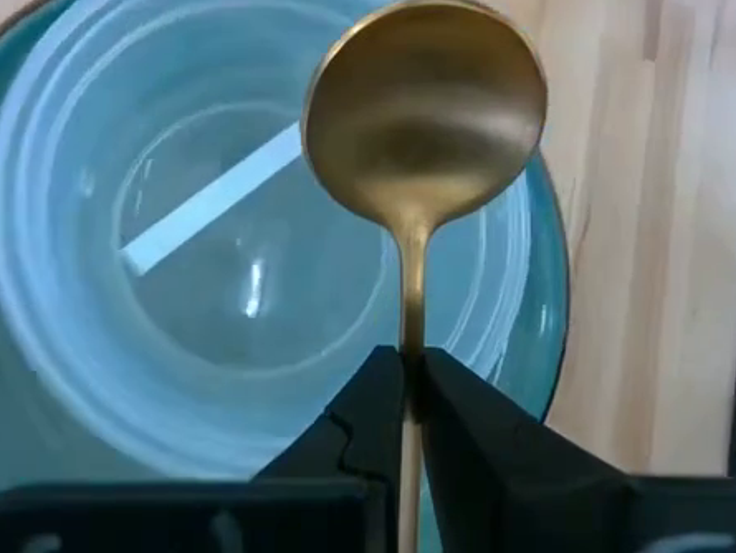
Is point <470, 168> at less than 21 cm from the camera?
Yep
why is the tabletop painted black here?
It isn't, it's light wood.
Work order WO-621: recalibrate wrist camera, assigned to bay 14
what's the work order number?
WO-621
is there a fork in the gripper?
No, no fork there.
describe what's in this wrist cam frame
A black gripper holds a gold spoon or ladle by its handle over a translucent round container sitting on a teal dish, on a light wood surface.
